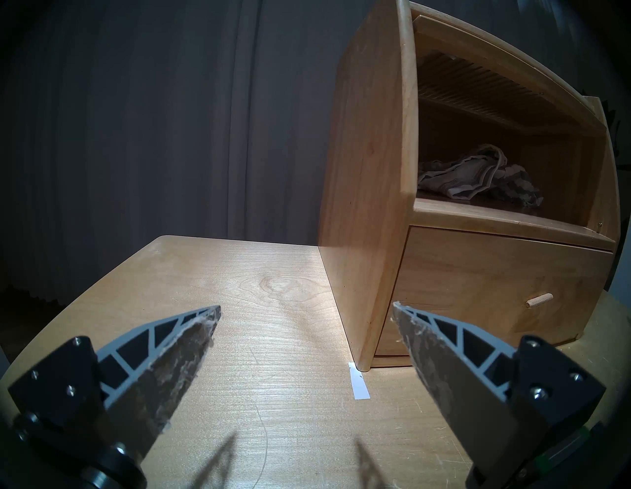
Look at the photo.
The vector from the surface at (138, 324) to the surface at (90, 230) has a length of 112.1 cm.
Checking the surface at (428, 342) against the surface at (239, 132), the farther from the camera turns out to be the surface at (239, 132).
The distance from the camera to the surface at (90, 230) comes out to 97.8 cm.
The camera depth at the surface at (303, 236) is 105.7 cm.
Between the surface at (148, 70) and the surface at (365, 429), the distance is 126.5 cm.
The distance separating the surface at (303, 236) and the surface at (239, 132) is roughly 49.8 cm.
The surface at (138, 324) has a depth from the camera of 25.6 cm.
